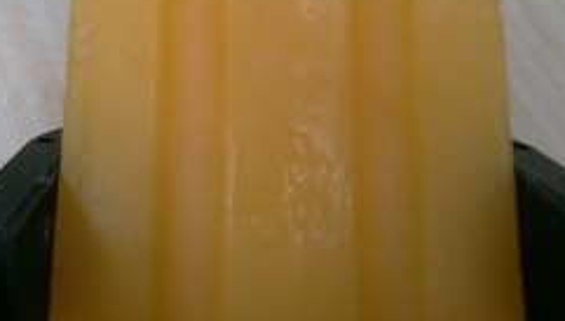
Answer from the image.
camera depth of point x=420, y=41: 3.2 in
depth reading for point x=345, y=272: 3.0 in
measured depth of point x=153, y=268: 2.9 in
point x=481, y=291 range from camera: 3.1 in
point x=247, y=277 → point x=277, y=87 length: 1.1 in
distance camera to point x=277, y=87: 3.0 in
point x=111, y=226 observed depth: 2.9 in
camera-to-point x=247, y=277 distance: 2.9 in
